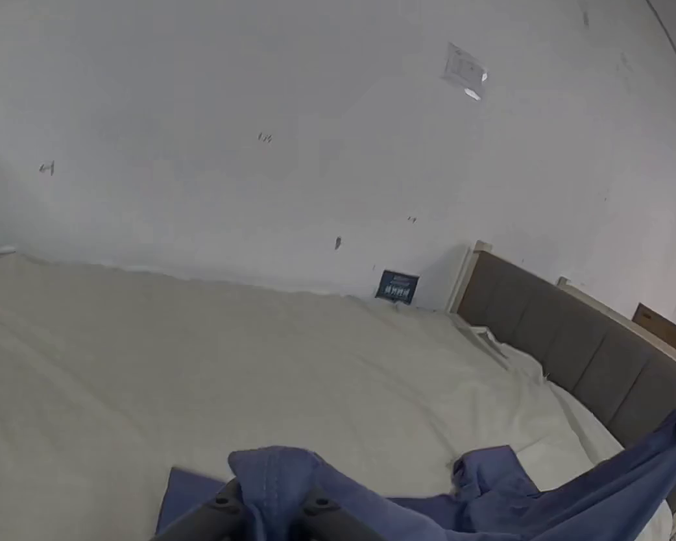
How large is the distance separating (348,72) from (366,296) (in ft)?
2.666

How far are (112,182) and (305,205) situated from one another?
617 millimetres

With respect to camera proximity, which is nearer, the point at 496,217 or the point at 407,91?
the point at 407,91

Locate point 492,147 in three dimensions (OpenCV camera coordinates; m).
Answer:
(0.659, -0.529, 1.446)

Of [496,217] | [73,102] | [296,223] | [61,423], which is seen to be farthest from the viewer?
[496,217]

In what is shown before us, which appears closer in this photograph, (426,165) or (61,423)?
(61,423)

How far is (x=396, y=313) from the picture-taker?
126.6cm

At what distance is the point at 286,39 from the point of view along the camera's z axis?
3.328 ft

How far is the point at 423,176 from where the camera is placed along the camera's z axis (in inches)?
53.37

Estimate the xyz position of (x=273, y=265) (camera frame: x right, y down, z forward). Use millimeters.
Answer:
(-216, -18, 1228)

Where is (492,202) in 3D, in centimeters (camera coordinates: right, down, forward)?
(67.9, -31.1, 153.3)

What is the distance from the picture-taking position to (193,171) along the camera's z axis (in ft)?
3.389

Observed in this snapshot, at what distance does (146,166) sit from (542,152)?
65.89 inches

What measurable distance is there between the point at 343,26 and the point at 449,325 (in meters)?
1.087

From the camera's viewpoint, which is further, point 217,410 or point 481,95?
point 481,95

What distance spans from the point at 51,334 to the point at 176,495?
0.410 m

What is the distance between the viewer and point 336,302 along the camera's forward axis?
1186mm

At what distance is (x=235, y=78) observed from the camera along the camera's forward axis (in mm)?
998

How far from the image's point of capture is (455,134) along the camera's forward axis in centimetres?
135.4

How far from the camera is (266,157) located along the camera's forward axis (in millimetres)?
1111

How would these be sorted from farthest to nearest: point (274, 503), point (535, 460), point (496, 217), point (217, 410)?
point (496, 217) > point (535, 460) > point (217, 410) > point (274, 503)

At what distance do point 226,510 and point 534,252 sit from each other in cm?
198.5

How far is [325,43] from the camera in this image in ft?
3.489
